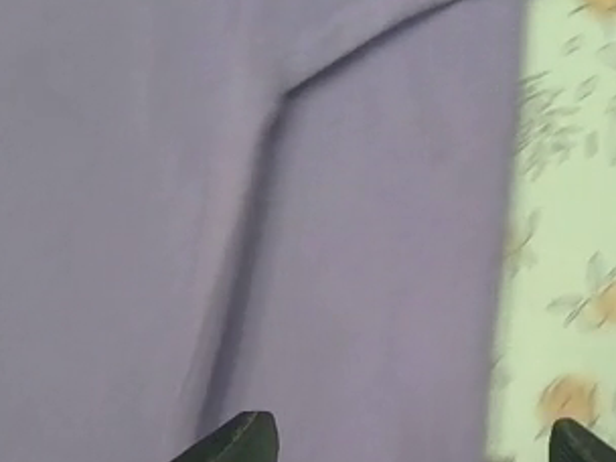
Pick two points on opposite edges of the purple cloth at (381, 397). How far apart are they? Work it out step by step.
Physical size: about 9.0 cm
Endpoints: (218, 383), (484, 407)
Size in pixels = sqrt((484 - 218)^2 + (407 - 383)^2) = 267 px
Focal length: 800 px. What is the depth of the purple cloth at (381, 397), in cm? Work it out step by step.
Depth = focal length * physical size / size in pixels = 800 * 9.0 / 267 = 27.0 cm
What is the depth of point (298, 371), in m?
0.268
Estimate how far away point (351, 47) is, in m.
0.270
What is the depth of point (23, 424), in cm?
27.7
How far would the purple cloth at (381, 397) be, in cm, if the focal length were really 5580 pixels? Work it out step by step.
Depth = focal length * physical size / size in pixels = 5580 * 9.0 / 267 = 188.1 cm
